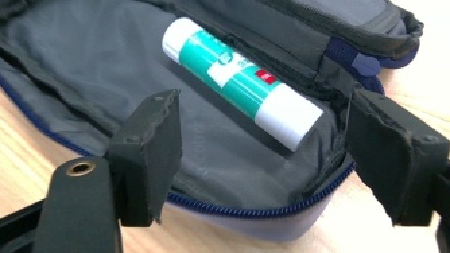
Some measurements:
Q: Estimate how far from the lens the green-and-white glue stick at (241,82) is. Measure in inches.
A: 5.8 in
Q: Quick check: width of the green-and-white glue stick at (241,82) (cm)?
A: 2.4 cm
